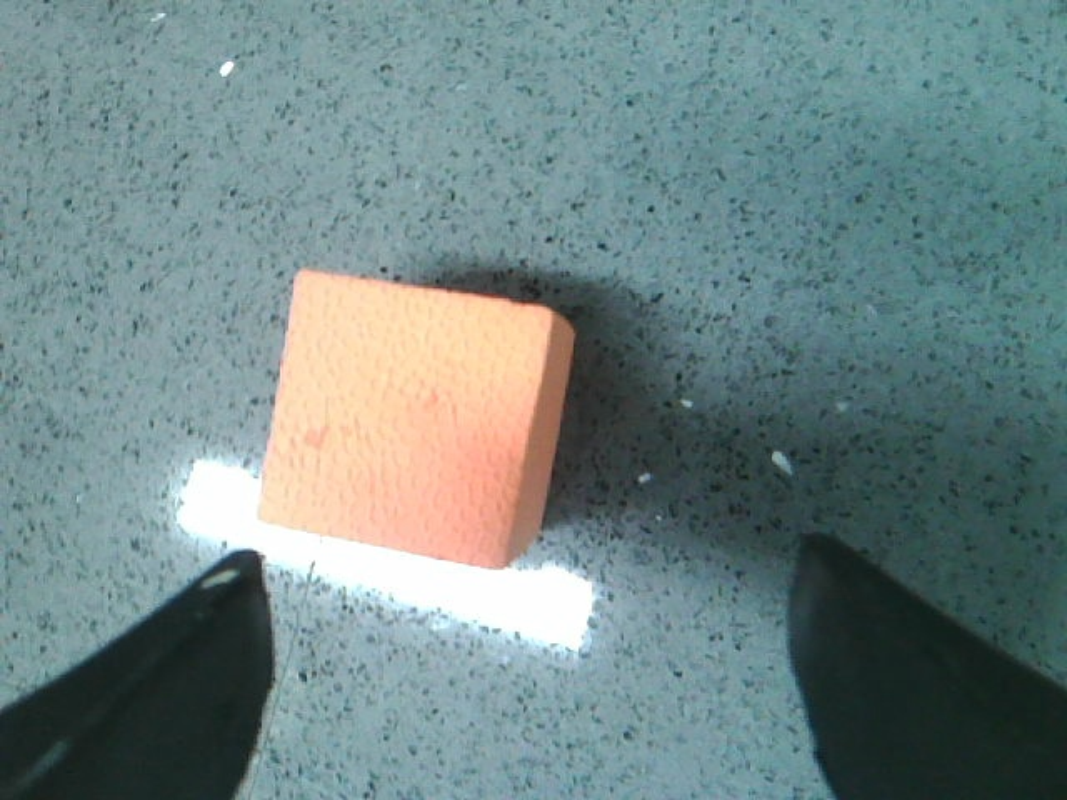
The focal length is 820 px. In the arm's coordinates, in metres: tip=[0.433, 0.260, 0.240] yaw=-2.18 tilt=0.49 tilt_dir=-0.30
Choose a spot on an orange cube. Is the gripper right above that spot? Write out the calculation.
Orange cube: pixel (420, 399)
Where the gripper would land: (613, 533)
Gap right in the picture ≈ -0.037 m
Gap up in the picture ≈ 0.035 m
Picture right, in the arm's axes = (cos(yaw), sin(yaw)) = (cos(-2.18), sin(-2.18)) = (-0.572, -0.820)
Picture up, in the arm's axes = (-sin(yaw), cos(yaw)) = (0.820, -0.572)
Move = gap right × picture right + gap up × picture up = -0.037 × (-0.572, -0.820) + 0.035 × (0.820, -0.572) = (0.050, 0.010) m
Goal = tip + move = (0.433, 0.260) + (0.050, 0.010) = (0.483, 0.270) m
Length of the move = √(0.050² + 0.010²) = 0.051 m
Lined up (within 0.02 m)? 0.051 ≥ 0.02, so no
